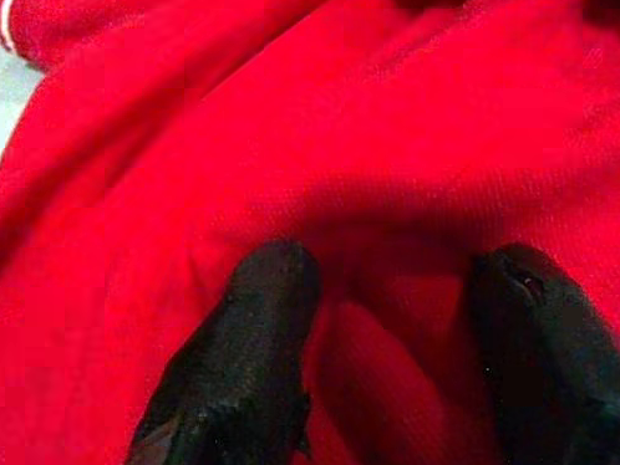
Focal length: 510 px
* **viewer distance to the surface at column 284, row 427:** 7 centimeters
* **nearer to lens (the surface at column 575, row 122 / the surface at column 194, row 88):** the surface at column 575, row 122
* **sensor-to-surface at column 493, row 248 distance:** 9 centimeters
* **far object the surface at column 585, row 383 vs the surface at column 298, row 225:** the surface at column 298, row 225
* **camera range to the surface at column 61, row 57:** 18 centimeters
* **direct distance the surface at column 61, row 57–the surface at column 493, row 248:** 17 centimeters
